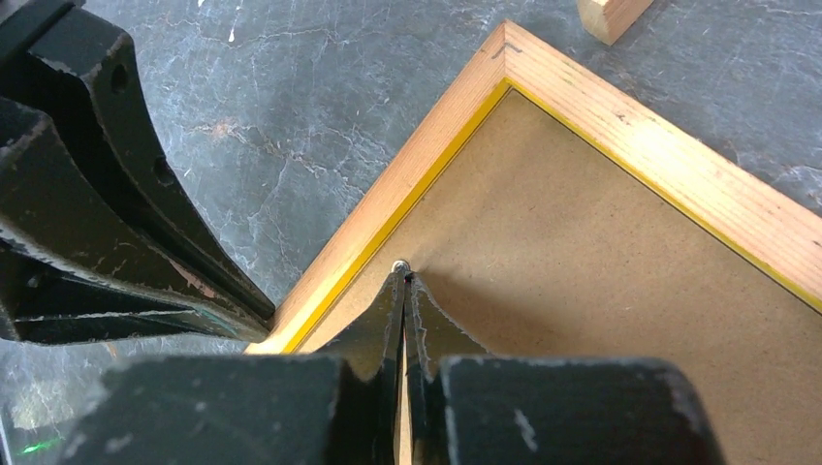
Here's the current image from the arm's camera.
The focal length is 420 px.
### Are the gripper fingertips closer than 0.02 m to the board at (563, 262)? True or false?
False

